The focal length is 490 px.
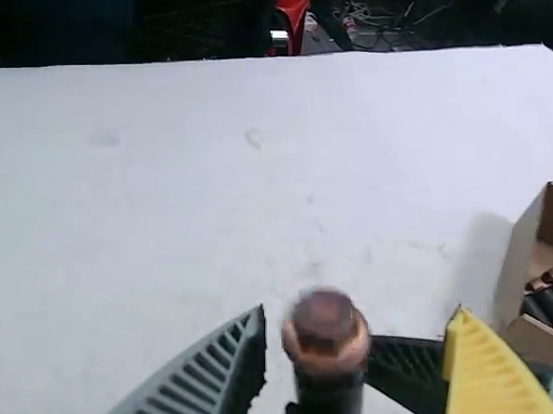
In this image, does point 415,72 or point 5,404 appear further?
point 415,72

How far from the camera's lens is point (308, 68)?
0.597m

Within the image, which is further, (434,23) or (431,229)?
(434,23)

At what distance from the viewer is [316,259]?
0.395 metres

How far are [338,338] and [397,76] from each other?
1.829 feet

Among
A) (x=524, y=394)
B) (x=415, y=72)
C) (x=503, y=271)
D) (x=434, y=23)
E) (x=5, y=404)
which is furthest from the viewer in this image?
(x=434, y=23)

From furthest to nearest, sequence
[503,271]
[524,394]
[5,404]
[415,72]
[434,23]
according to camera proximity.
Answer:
[434,23] → [415,72] → [503,271] → [5,404] → [524,394]

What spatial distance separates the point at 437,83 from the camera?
628mm

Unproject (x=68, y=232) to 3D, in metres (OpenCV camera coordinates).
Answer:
(-0.160, 0.020, 0.386)

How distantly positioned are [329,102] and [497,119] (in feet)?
0.707

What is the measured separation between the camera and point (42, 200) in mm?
404

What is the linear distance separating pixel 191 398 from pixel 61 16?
0.650 metres

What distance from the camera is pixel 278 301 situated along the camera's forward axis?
361 mm

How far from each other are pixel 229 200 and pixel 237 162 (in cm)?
4.9

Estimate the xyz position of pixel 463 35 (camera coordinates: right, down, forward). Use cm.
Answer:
(78.2, -71.9, 203.1)

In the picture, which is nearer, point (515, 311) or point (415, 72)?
point (515, 311)

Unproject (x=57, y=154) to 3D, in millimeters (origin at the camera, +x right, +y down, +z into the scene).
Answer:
(-191, -46, 441)

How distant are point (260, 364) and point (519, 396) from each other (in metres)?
0.059

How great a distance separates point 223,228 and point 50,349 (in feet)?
0.493

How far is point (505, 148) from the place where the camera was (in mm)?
557

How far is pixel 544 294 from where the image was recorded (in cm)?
38.6

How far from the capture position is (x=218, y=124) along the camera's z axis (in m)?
0.492

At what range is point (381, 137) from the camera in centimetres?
53.1
